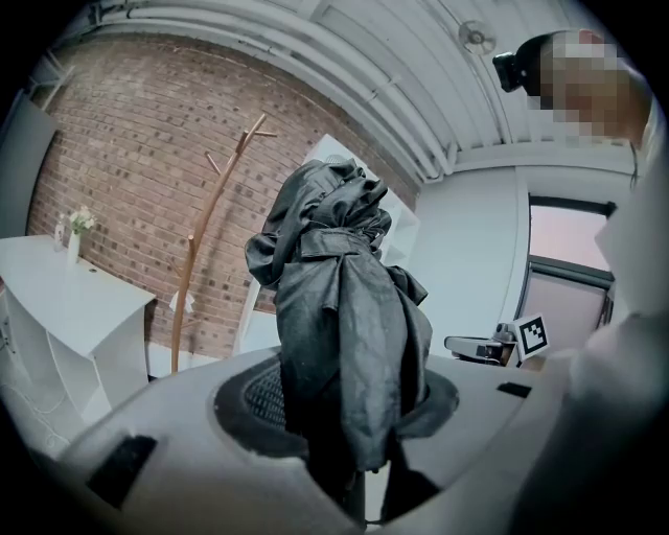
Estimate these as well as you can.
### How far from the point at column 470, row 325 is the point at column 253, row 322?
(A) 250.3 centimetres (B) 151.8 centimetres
(B)

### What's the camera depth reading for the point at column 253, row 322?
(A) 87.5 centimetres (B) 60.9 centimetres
(A)

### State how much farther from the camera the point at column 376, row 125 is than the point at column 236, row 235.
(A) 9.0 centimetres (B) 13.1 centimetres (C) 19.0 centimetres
(C)

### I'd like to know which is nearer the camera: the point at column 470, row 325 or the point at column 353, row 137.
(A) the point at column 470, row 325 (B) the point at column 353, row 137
(A)

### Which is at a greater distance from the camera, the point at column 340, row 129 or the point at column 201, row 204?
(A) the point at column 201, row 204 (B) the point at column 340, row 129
(B)

